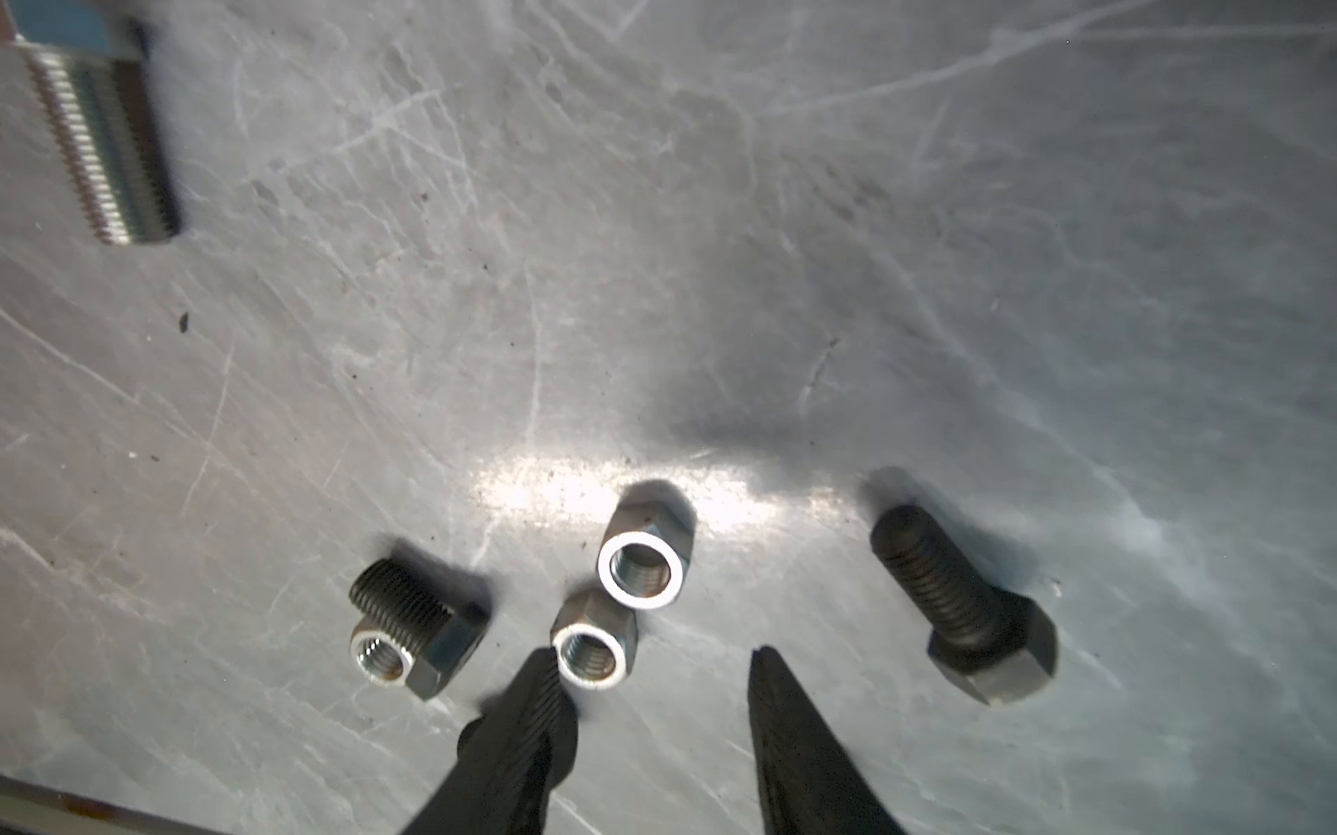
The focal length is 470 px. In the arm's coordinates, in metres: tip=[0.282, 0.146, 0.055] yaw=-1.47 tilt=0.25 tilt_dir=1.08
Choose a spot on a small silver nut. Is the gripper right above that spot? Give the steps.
Small silver nut: pixel (643, 563)
Where the gripper would land: (673, 566)
Error right in the image ≈ -0.010 m
Error up in the image ≈ -0.005 m
Image right, in the arm's axes = (cos(yaw), sin(yaw)) = (cos(-1.47), sin(-1.47)) = (0.101, -0.995)
Image up, in the arm's axes = (-sin(yaw), cos(yaw)) = (0.995, 0.101)
Move = error right · image right + error up · image up = -0.010 · (0.101, -0.995) + (-0.005) · (0.995, 0.101) = (-0.006, 0.009) m
Goal = tip + move = (0.282, 0.146) + (-0.006, 0.009) = (0.276, 0.155) m
Distance to move = √((-0.006)² + 0.009²) = 0.011 m
Lined up (within 0.02 m)? 0.011 < 0.02, so yes
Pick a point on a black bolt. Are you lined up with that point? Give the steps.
Black bolt: pixel (387, 593)
Where the gripper would land: (673, 566)
Error right in the image ≈ -0.088 m
Error up in the image ≈ -0.020 m
Image right, in the arm's axes = (cos(yaw), sin(yaw)) = (cos(-1.47), sin(-1.47)) = (0.101, -0.995)
Image up, in the arm's axes = (-sin(yaw), cos(yaw)) = (0.995, 0.101)
Move = error right · image right + error up · image up = -0.088 · (0.101, -0.995) + (-0.020) · (0.995, 0.101) = (-0.029, 0.086) m
Goal = tip + move = (0.282, 0.146) + (-0.029, 0.086) = (0.253, 0.232) m
Distance to move = √((-0.029)² + 0.086²) = 0.091 m
Lined up (within 0.02 m)? 0.091 ≥ 0.02, so no
